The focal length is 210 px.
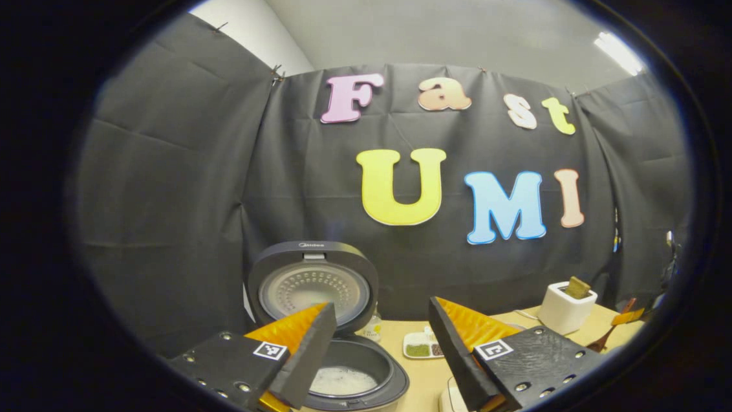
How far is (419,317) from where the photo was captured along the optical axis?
0.717 meters

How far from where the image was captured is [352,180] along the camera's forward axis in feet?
2.690

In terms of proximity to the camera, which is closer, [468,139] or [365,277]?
[365,277]

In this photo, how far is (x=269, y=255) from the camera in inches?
11.74

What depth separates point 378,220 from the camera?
30.42 inches

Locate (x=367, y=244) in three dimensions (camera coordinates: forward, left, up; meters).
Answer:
(0.780, -0.005, -0.167)

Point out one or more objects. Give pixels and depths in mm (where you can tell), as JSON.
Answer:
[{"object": "pale wooden desk", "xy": [422, 397]}, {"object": "round dark rice cooker", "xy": [350, 378]}, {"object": "white toaster", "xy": [568, 306]}, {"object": "small white divided dish", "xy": [422, 346], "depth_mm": 487}]

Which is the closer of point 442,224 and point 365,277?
point 365,277

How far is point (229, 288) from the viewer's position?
698 millimetres

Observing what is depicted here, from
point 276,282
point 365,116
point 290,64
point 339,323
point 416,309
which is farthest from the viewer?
point 290,64

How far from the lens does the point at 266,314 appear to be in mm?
329

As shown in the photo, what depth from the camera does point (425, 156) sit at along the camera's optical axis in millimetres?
772

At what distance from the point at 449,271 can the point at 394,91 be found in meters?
0.968

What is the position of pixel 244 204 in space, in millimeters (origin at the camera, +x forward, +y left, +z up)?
(872, 589, 2)

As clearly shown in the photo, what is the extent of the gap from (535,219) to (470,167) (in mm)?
393

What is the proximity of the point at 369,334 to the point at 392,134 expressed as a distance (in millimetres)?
868

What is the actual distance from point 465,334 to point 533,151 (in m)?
1.019

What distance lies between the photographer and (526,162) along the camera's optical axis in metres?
0.702
